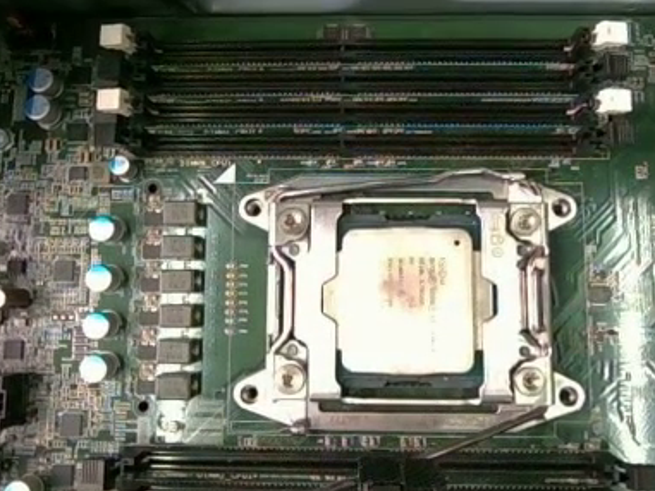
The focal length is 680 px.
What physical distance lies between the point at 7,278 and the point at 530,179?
6.48 inches

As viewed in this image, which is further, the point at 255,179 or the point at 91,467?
the point at 255,179

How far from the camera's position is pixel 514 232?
20.0 cm

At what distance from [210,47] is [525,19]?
0.10m

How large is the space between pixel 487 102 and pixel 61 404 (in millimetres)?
160

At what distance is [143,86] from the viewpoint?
8.20 inches

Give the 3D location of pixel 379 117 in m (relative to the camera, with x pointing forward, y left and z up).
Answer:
(0.208, -0.016, 0.040)

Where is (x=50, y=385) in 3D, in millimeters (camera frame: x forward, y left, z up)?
(211, 84, -42)

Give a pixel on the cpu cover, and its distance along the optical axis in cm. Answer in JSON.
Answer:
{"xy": [294, 290], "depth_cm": 20.4}

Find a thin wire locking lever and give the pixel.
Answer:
(463,442)

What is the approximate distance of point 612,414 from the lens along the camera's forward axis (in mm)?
200

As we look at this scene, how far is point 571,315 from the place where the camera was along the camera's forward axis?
0.667 feet

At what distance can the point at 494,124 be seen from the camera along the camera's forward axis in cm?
20.7

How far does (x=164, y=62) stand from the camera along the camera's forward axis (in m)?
0.21

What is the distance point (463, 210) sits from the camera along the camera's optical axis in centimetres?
20.5

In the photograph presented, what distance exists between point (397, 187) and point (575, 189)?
0.06 m

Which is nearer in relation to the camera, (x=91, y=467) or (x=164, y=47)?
(x=91, y=467)

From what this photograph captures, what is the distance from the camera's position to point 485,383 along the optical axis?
0.20 meters
